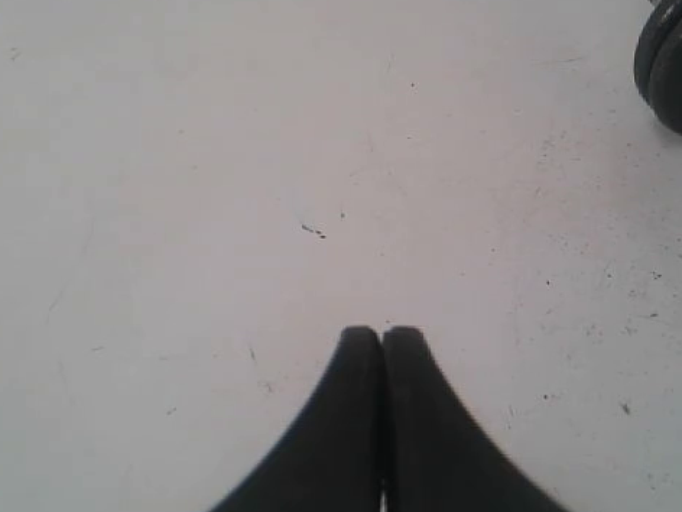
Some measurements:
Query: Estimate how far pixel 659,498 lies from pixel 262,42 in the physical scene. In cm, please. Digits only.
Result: 32.8
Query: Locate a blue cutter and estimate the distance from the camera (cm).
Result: No blue cutter visible.
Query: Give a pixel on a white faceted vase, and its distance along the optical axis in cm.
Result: White faceted vase not found.
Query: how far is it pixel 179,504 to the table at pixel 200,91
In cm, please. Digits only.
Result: 23.8
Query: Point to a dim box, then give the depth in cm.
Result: Not visible.
